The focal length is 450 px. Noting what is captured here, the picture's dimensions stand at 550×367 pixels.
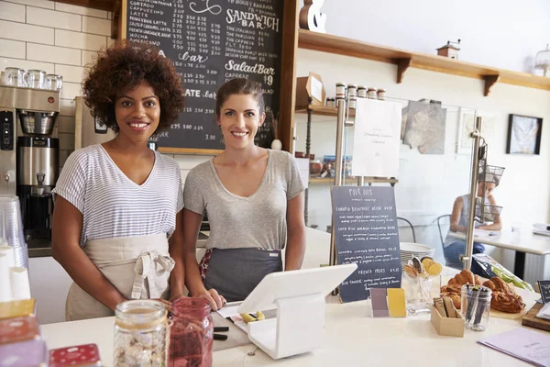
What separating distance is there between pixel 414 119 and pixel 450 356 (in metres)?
1.17

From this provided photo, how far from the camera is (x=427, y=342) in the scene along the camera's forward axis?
1.17m

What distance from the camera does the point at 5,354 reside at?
48 centimetres

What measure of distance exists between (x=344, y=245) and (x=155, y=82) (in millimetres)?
808

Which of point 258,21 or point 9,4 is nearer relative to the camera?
point 9,4

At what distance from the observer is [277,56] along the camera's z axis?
321cm

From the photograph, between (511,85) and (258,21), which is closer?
(258,21)

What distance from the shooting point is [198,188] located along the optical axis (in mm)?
1512

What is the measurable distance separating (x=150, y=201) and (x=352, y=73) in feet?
9.63

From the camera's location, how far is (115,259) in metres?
1.32

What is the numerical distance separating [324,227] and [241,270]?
2.35 m

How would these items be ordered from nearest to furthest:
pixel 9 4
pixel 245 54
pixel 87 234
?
1. pixel 87 234
2. pixel 9 4
3. pixel 245 54

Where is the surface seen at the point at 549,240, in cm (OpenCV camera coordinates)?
(231, 48, 378)

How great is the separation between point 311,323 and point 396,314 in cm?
41

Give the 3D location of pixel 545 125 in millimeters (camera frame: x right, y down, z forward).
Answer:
(3277, -704, 5438)

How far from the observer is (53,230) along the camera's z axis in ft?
4.26

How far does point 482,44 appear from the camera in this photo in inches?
186

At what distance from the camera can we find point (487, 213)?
1844 mm

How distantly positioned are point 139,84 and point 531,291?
167 cm

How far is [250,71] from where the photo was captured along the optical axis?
3.13m

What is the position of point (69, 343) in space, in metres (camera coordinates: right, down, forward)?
(-0.48, 0.38, 1.06)

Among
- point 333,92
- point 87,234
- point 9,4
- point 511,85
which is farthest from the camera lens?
point 511,85

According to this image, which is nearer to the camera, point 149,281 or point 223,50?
point 149,281
